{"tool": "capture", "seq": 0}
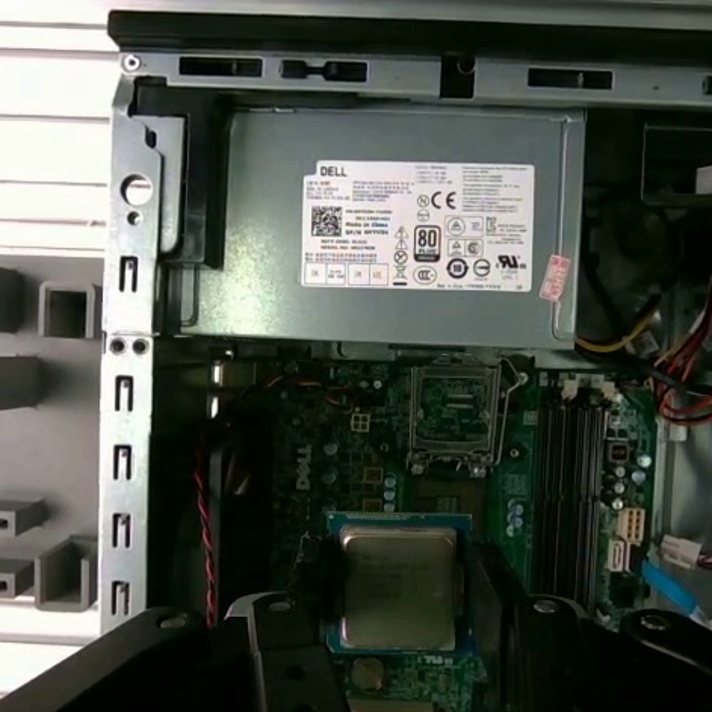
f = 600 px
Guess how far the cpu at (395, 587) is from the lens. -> ~15.8 cm.
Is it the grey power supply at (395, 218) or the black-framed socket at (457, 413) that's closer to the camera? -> The grey power supply.
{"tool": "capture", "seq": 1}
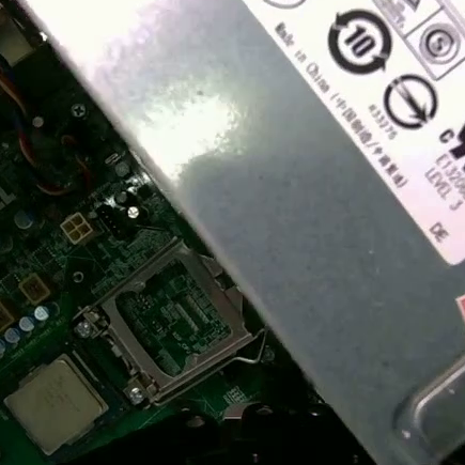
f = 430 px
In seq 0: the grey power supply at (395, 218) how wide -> ~7.8 cm.
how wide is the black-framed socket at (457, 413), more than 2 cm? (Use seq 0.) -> Yes.
